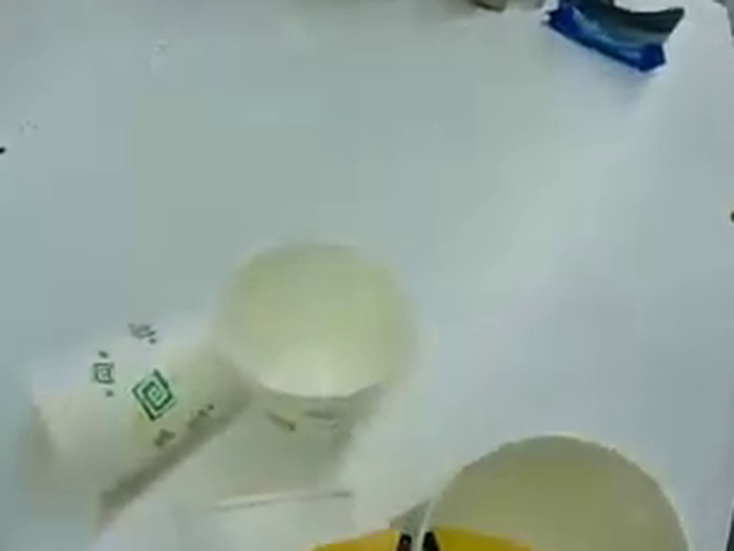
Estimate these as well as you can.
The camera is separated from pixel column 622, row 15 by 558 mm.
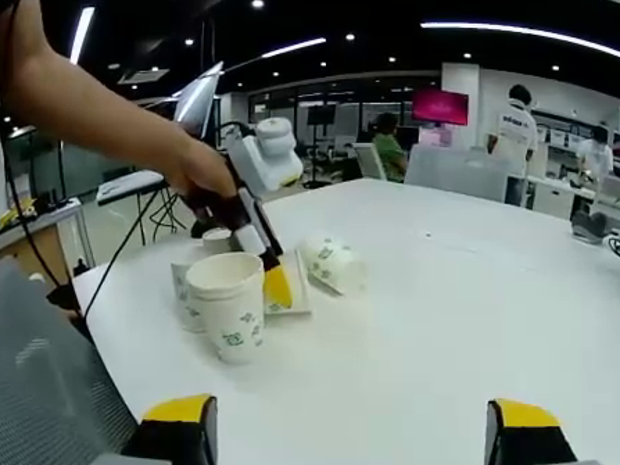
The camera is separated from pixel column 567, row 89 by 2908 mm.
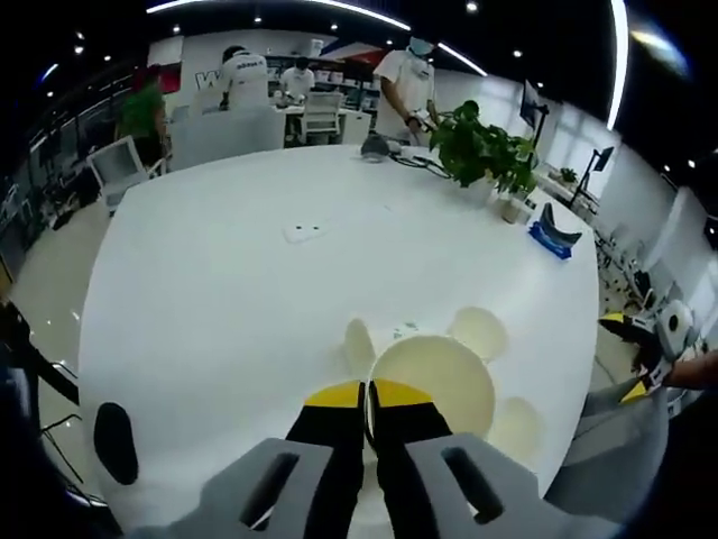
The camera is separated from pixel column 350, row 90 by 3675 mm.
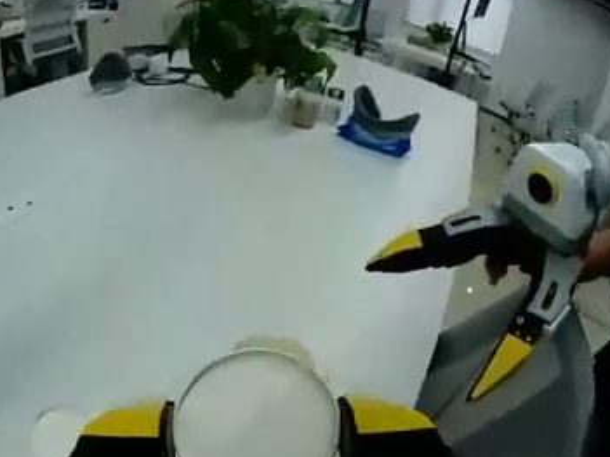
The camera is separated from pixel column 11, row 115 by 680 mm.
